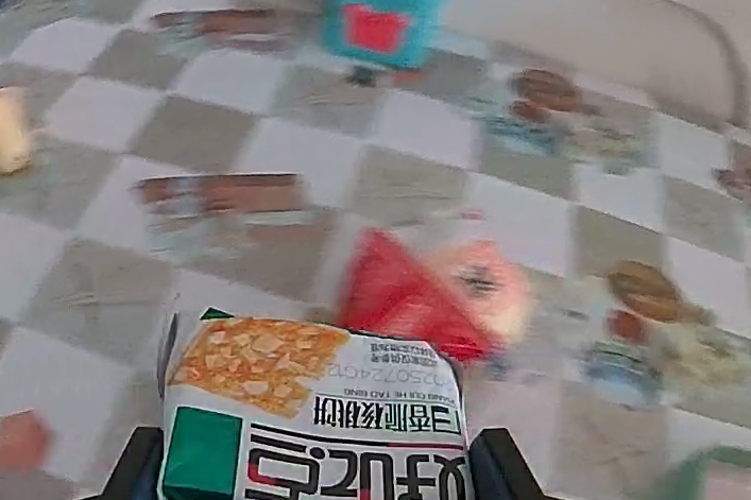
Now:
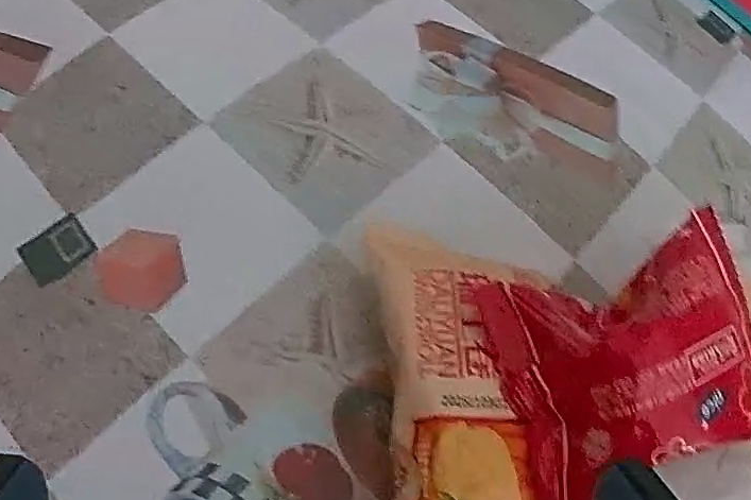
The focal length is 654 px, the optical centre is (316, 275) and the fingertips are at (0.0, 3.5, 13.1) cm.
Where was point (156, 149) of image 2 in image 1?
out of view
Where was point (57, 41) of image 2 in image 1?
out of view
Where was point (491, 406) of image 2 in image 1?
[280, 424]
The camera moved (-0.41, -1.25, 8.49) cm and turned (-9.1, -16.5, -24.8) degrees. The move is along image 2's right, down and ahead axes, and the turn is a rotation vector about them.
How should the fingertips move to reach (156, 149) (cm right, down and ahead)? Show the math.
Match in image 1: out of view, so can't triangulate
Depth by eye ≈ 23.3 cm
Right of the camera ≈ -5.9 cm
Down from the camera ≈ -4.6 cm
Offset = (right, down, depth) − fingertips = (-5.9, -4.6, 23.3) − (0.0, 3.5, 13.1) = (-5.9, -8.1, 10.2) cm
Between the fingers? no
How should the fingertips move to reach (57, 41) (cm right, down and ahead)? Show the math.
Match in image 1: out of view, so can't triangulate
Depth by eye ≈ 25.3 cm
Right of the camera ≈ -11.1 cm
Down from the camera ≈ -10.0 cm
Offset = (right, down, depth) − fingertips = (-11.1, -10.0, 25.3) − (0.0, 3.5, 13.1) = (-11.1, -13.5, 12.2) cm
Between the fingers? no
